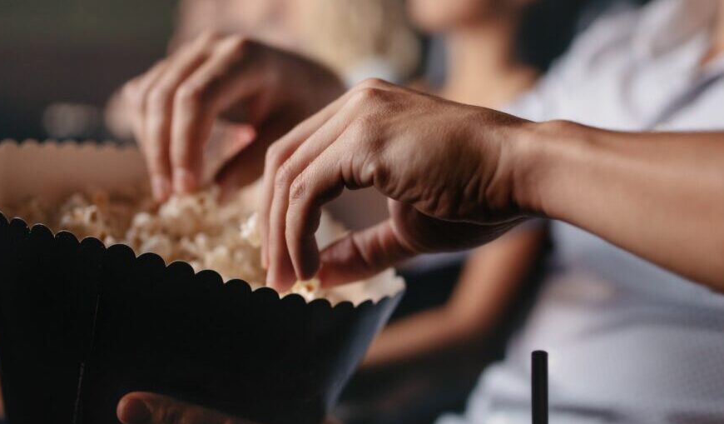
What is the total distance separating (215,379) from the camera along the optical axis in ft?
1.58

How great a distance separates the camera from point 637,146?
397 millimetres

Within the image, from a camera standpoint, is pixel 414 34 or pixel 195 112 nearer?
pixel 195 112

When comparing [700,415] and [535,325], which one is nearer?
[700,415]

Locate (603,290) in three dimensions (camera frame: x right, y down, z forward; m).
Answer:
(0.28, 0.09, 0.90)

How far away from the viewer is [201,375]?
48 centimetres

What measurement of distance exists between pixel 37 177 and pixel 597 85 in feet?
2.24

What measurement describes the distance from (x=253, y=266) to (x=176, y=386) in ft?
0.36

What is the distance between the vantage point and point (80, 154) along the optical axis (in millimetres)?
681

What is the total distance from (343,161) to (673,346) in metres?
0.50

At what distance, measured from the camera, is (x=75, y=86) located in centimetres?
290

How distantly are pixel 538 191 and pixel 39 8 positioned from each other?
3.26m

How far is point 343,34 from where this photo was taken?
2.27 meters

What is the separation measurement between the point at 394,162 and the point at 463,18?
937 millimetres

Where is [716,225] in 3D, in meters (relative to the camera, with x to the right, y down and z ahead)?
(0.17, 0.01, 0.37)

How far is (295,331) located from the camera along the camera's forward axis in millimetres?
474

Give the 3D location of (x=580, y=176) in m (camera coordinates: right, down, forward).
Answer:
(0.11, -0.02, 0.40)

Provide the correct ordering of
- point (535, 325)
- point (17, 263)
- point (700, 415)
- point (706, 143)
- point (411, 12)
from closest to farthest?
1. point (706, 143)
2. point (17, 263)
3. point (700, 415)
4. point (535, 325)
5. point (411, 12)

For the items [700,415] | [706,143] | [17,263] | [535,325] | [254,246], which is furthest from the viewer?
[535,325]

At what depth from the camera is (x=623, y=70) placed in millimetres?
983

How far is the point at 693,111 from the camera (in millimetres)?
807

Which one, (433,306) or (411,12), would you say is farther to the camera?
(411,12)

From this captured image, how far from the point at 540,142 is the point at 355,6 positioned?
1.96 metres
